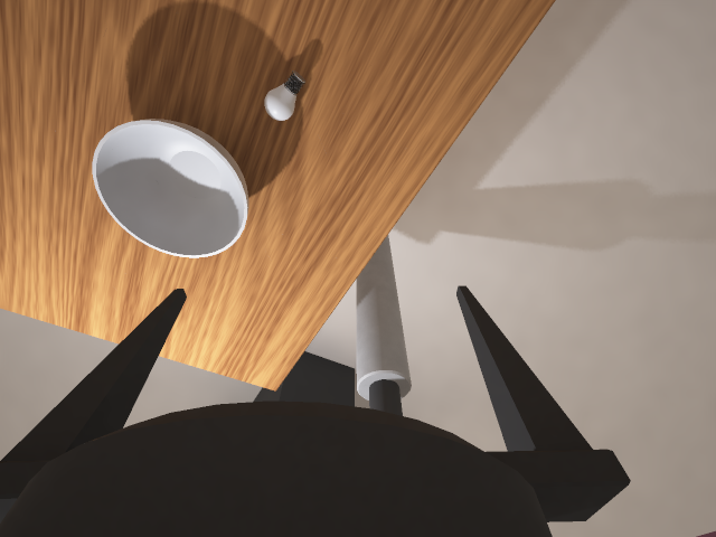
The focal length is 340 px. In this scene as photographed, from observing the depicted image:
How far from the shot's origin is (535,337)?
1430mm

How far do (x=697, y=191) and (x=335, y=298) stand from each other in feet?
4.13

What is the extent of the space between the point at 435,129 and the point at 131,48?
27.7 cm

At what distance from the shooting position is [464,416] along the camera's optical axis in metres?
1.80

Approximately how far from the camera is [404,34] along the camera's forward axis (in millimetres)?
282

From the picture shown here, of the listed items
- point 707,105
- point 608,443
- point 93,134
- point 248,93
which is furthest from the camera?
point 608,443

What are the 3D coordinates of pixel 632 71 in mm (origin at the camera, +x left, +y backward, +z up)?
(-689, -844, 496)

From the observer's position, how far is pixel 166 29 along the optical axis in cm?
27.9

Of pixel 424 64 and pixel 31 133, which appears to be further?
pixel 31 133

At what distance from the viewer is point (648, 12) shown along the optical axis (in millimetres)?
775

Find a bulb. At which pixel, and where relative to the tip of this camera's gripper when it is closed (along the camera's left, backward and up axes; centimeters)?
(283, 97), offset (5.2, -17.8, 15.4)

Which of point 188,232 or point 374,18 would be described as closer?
point 374,18

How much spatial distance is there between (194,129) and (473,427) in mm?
2034

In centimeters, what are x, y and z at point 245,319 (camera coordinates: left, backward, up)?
(16.1, -48.0, -7.3)

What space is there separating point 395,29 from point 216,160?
0.672 ft

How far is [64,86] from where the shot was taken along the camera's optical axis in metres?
0.30

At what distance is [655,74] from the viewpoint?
33.42 inches

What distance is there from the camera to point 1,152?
1.110ft

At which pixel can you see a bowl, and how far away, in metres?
[171, 187], 0.356 metres
